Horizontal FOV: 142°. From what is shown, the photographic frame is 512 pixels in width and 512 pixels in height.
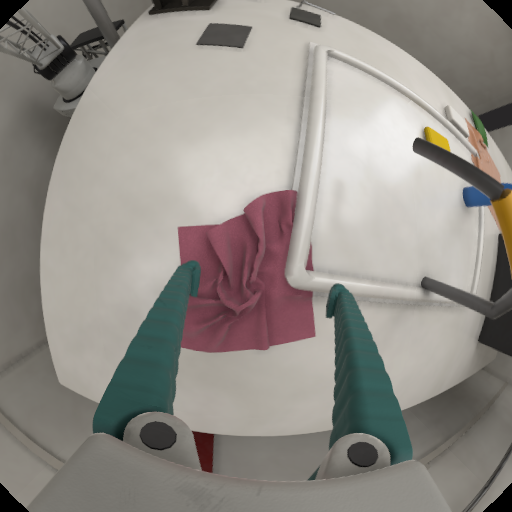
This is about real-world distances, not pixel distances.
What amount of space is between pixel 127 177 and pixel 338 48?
2.140 ft

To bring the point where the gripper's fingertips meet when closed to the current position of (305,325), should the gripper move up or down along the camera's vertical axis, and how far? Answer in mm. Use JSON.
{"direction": "down", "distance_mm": 90}

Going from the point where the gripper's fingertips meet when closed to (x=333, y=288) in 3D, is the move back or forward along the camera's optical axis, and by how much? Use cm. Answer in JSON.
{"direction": "back", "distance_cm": 2.7}

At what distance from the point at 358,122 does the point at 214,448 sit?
3.846ft

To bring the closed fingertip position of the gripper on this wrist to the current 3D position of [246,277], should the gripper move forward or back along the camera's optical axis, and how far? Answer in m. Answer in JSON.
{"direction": "forward", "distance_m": 0.040}

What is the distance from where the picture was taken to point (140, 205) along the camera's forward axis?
32.8 centimetres

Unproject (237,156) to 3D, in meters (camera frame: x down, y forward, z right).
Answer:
(-0.179, 0.341, -0.033)

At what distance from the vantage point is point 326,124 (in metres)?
0.344

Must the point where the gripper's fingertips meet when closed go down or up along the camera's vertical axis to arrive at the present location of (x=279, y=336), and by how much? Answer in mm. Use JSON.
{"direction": "down", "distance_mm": 109}

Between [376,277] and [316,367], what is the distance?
235 millimetres

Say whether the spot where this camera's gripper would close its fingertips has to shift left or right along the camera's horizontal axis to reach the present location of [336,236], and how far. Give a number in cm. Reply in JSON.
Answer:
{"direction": "right", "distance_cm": 13.8}

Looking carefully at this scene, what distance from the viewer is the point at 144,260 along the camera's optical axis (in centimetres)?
33.7

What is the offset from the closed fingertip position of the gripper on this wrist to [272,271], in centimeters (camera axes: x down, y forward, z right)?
(-2.0, 5.9, 1.6)

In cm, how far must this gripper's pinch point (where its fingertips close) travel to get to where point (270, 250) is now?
8.0

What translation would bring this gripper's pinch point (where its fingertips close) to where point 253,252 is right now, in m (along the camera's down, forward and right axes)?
(-0.053, 0.048, -0.017)

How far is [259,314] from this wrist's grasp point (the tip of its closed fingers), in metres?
0.086

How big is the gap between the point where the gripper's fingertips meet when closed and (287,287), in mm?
75

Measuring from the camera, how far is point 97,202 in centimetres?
31.5

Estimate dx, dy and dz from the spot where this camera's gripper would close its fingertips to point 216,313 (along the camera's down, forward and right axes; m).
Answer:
(0.057, 0.059, -0.084)

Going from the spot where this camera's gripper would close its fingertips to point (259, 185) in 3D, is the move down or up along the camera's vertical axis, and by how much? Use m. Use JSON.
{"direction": "up", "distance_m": 0.172}
